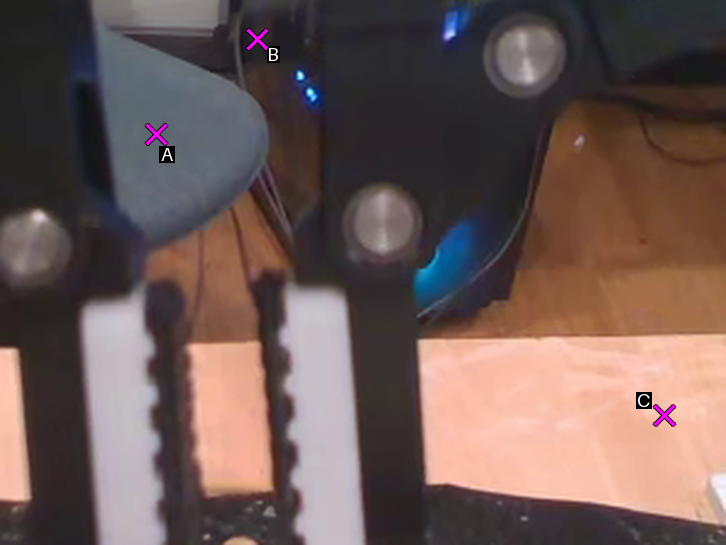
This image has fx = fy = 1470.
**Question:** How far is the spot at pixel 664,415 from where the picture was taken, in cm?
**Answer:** Somewhere near 73 cm.

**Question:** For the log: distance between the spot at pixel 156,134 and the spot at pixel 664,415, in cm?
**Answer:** About 81 cm, straight-line.

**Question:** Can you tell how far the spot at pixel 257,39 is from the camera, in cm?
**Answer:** It's roughly 226 cm from the lens.

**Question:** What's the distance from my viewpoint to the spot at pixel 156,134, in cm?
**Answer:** Estimated at 143 cm.

